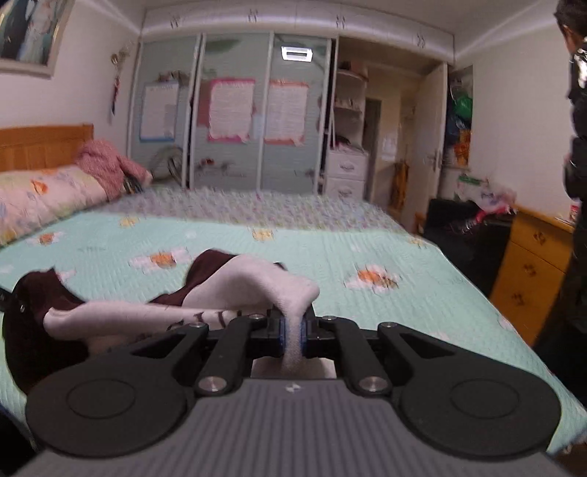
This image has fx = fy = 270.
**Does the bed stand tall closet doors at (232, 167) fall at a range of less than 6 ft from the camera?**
no

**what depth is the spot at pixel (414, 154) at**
9.6 ft

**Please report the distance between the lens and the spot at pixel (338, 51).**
7.5 ft

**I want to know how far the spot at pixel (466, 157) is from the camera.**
6.9 ft

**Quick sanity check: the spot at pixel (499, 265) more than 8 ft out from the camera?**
no

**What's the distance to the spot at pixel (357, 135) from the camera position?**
9.0 ft

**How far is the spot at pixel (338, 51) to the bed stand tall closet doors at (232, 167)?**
5.3 ft

